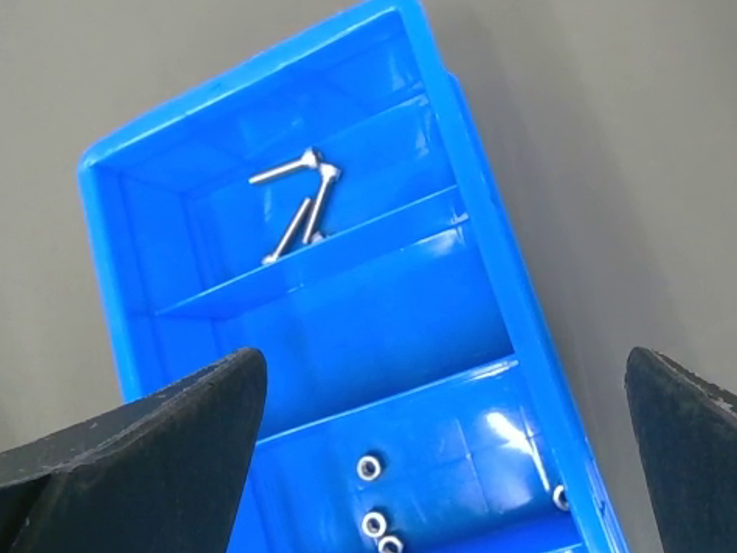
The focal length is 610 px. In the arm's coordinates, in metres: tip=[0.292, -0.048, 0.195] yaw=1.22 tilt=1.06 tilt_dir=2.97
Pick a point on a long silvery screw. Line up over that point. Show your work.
Long silvery screw: pixel (329, 173)
Spot straight below the gripper: (517, 368)
Offset right in the picture ≈ -0.122 m
Offset up in the picture ≈ 0.113 m
Picture right, in the arm's axes = (cos(yaw), sin(yaw)) = (cos(1.22), sin(1.22)) = (0.344, 0.939)
Picture up, in the arm's axes = (-sin(yaw), cos(yaw)) = (-0.939, 0.344)
Move = offset right × picture right + offset up × picture up = -0.122 × (0.344, 0.939) + 0.113 × (-0.939, 0.344) = (-0.148, -0.076) m
Goal = tip + move = (0.292, -0.048) + (-0.148, -0.076) = (0.144, -0.124) m
Distance to move = √((-0.148)² + (-0.076)²) = 0.166 m
Lined up already (within 0.02 m)? 0.166 ≥ 0.02, so no
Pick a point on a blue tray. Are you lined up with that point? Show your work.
Blue tray: pixel (399, 328)
Spot straight below the gripper: (517, 368)
Offset right in the picture ≈ -0.081 m
Offset up in the picture ≈ 0.024 m
Picture right, in the arm's axes = (cos(yaw), sin(yaw)) = (cos(1.22), sin(1.22)) = (0.344, 0.939)
Picture up, in the arm's axes = (-sin(yaw), cos(yaw)) = (-0.939, 0.344)
Move = offset right × picture right + offset up × picture up = -0.081 × (0.344, 0.939) + 0.024 × (-0.939, 0.344) = (-0.050, -0.068) m
Goal = tip + move = (0.292, -0.048) + (-0.050, -0.068) = (0.242, -0.116) m
Distance to move = √((-0.050)² + (-0.068)²) = 0.084 m
Lined up (within 0.02 m)? 0.084 ≥ 0.02, so no
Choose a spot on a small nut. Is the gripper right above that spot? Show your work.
Small nut: pixel (391, 546)
Spot straight below the gripper: (517, 368)
Offset right in the picture ≈ -0.084 m
Offset up in the picture ≈ -0.094 m
Picture right, in the arm's axes = (cos(yaw), sin(yaw)) = (cos(1.22), sin(1.22)) = (0.344, 0.939)
Picture up, in the arm's axes = (-sin(yaw), cos(yaw)) = (-0.939, 0.344)
Move = offset right × picture right + offset up × picture up = -0.084 × (0.344, 0.939) + (-0.094) × (-0.939, 0.344) = (0.059, -0.111) m
Goal = tip + move = (0.292, -0.048) + (0.059, -0.111) = (0.351, -0.159) m
Distance to move = √(0.059² + (-0.111)²) = 0.126 m
Lined up (within 0.02 m)? 0.126 ≥ 0.02, so no
